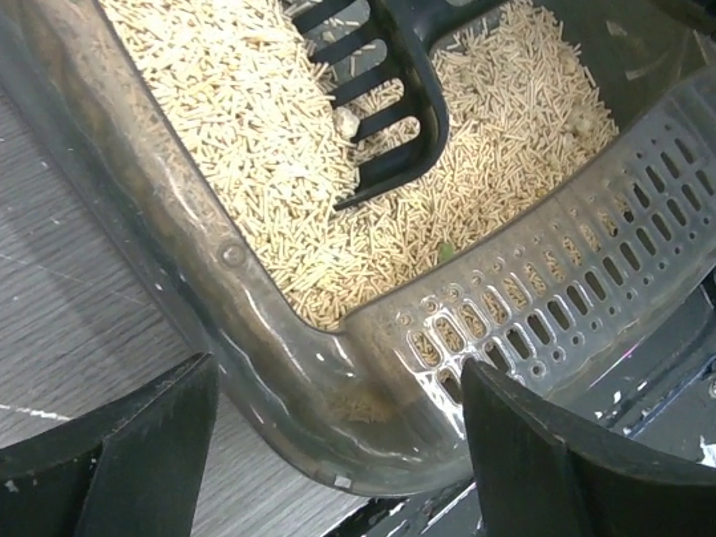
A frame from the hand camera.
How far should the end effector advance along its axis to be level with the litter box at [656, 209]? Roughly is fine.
around 0.08 metres
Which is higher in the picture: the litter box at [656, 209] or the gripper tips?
the litter box at [656, 209]
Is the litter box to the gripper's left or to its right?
right
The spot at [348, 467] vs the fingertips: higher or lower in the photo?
lower
